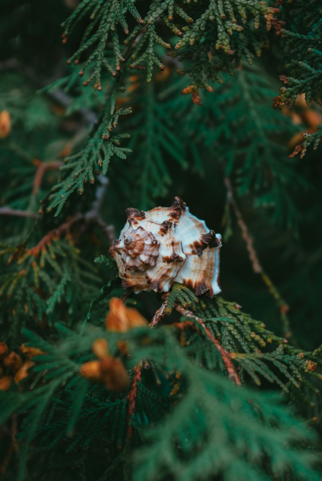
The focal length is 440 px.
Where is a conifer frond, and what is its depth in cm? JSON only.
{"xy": [90, 157], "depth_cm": 20.4}
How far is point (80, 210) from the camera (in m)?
0.249
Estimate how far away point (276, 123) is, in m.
0.295
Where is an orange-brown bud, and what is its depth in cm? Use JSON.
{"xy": [122, 317], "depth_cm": 15.4}
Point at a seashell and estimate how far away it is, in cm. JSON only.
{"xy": [168, 251], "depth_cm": 17.9}
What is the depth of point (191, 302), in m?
0.178
